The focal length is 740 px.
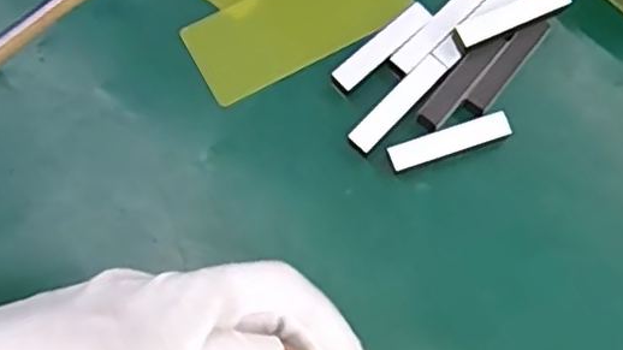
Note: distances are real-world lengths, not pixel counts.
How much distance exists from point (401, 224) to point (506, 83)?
75 millimetres

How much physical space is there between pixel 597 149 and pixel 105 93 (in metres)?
0.210

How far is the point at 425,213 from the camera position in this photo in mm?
304

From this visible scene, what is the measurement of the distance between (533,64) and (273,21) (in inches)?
4.53

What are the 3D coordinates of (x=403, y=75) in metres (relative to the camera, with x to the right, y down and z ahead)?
(0.040, -0.042, 0.311)

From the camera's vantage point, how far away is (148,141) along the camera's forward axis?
31.5 centimetres

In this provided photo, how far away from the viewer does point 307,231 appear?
30.4 cm

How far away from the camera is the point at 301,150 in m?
0.310

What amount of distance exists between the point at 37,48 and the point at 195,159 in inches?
3.41

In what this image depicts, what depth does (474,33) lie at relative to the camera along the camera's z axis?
30.3cm

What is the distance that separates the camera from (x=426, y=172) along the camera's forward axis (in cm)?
30.6

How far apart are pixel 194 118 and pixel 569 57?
0.540 feet

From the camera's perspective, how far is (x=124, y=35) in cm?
32.8

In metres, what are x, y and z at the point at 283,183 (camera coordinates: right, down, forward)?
(-0.011, 0.003, 0.307)

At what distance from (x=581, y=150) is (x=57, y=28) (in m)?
0.234

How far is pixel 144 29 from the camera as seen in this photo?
32.8cm

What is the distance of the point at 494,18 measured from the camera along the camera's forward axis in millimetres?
304

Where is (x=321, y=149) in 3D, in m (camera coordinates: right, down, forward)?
(0.005, -0.011, 0.309)
